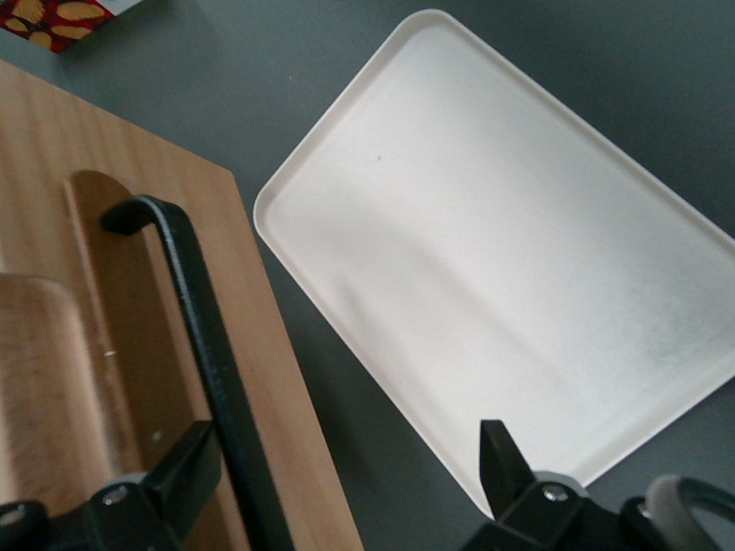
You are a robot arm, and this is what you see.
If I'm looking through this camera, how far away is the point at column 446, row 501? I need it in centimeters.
36.8
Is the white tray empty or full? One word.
Empty
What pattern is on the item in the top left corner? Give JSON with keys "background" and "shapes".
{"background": "red", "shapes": "tan ovals"}
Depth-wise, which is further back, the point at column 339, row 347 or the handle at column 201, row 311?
point at column 339, row 347
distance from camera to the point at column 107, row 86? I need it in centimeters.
54.2
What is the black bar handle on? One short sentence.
The black bar handle is on the wooden object.
